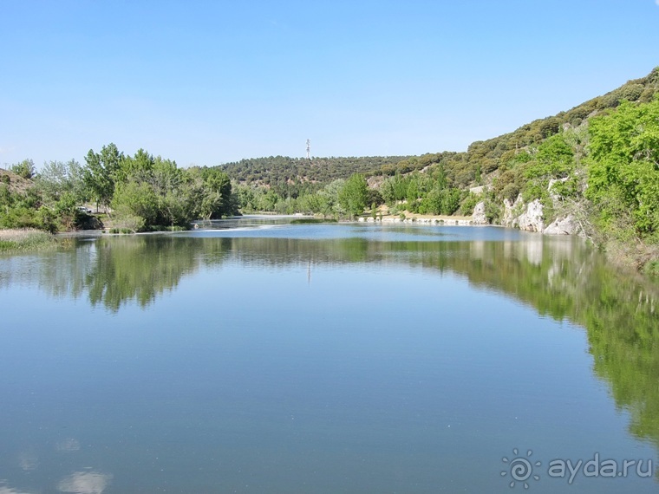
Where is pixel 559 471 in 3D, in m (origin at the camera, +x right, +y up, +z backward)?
(2.92, -2.84, -7.53)

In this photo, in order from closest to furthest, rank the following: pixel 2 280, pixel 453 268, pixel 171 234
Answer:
pixel 2 280 < pixel 453 268 < pixel 171 234

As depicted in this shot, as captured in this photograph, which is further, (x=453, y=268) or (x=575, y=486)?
(x=453, y=268)

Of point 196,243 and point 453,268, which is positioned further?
point 196,243

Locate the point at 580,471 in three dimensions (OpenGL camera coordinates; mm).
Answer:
(3180, -2840, -7531)

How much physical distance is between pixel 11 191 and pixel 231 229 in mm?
26434

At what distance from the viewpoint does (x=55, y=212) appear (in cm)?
5888

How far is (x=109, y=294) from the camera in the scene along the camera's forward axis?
2078 centimetres

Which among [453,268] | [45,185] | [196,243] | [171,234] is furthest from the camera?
[45,185]

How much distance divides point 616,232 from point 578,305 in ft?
33.5

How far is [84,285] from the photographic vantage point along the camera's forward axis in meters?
22.6

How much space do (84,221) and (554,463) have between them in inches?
2675

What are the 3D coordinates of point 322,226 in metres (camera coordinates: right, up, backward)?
(-0.98, 2.72, -79.38)

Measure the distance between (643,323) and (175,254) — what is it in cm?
2636

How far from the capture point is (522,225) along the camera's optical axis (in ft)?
230

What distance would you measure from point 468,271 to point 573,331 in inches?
479

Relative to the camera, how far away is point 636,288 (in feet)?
71.3

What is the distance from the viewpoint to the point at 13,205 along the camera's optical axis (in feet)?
191

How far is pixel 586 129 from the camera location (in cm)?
4281

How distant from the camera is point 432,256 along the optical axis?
34531 mm

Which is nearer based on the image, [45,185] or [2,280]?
[2,280]

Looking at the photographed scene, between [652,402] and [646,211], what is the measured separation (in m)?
17.9

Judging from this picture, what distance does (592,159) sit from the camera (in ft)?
106
